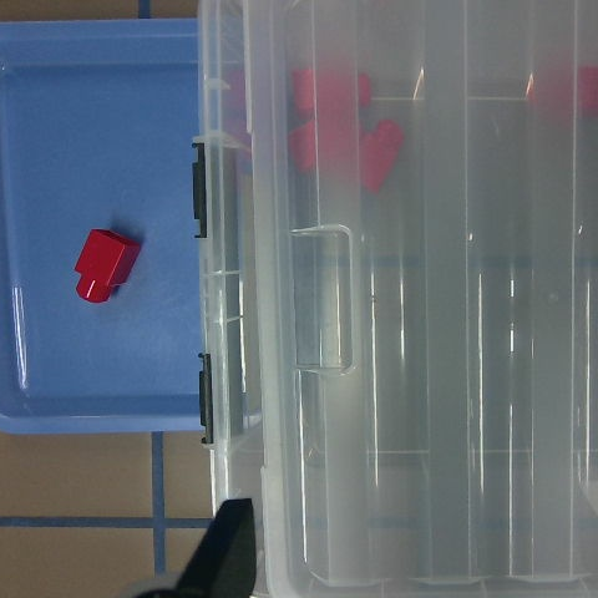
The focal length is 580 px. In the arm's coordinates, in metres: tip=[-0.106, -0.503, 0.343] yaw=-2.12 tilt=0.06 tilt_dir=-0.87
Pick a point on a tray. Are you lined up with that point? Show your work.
Tray: at (81, 361)
Spot straight below the gripper: (392, 347)
Offset right in the picture ≈ -0.267 m
Offset up in the picture ≈ -0.008 m
Picture right, in the arm's axes = (cos(yaw), sin(yaw)) = (cos(-2.12), sin(-2.12)) = (-0.522, -0.853)
Picture up, in the arm's axes = (-sin(yaw), cos(yaw)) = (0.853, -0.522)
Move = offset right × picture right + offset up × picture up = -0.267 × (-0.522, -0.853) + (-0.008) × (0.853, -0.522) = (0.133, 0.232) m
Goal = tip + move = (-0.106, -0.503) + (0.133, 0.232) = (0.027, -0.271) m
Distance to move = √(0.133² + 0.232²) = 0.267 m
Lined up (within 0.02 m)? 0.267 ≥ 0.02, so no
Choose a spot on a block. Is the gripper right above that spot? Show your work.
Block: at (106, 264)
Spot straight below the gripper: (392, 347)
Offset right in the picture ≈ -0.229 m
Offset up in the picture ≈ 0.075 m
Picture right, in the arm's axes = (cos(yaw), sin(yaw)) = (cos(-2.12), sin(-2.12)) = (-0.522, -0.853)
Picture up, in the arm's axes = (-sin(yaw), cos(yaw)) = (0.853, -0.522)
Move = offset right × picture right + offset up × picture up = -0.229 × (-0.522, -0.853) + 0.075 × (0.853, -0.522) = (0.184, 0.156) m
Goal = tip + move = (-0.106, -0.503) + (0.184, 0.156) = (0.078, -0.347) m
Distance to move = √(0.184² + 0.156²) = 0.241 m
Lined up (within 0.02 m)? 0.241 ≥ 0.02, so no
